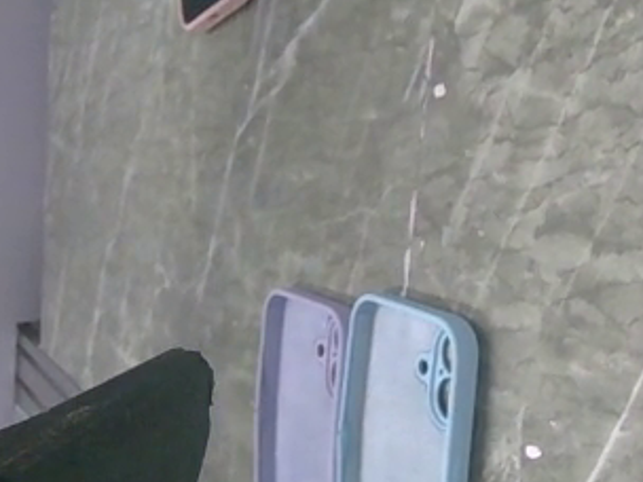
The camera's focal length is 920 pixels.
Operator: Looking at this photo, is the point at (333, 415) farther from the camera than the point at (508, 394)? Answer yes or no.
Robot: yes
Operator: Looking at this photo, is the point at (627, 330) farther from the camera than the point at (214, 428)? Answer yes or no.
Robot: no
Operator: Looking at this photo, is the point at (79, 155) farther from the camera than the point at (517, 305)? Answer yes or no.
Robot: yes
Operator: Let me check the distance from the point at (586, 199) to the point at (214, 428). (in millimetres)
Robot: 315
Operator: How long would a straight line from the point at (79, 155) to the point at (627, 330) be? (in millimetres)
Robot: 537
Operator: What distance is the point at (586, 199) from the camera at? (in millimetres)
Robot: 292
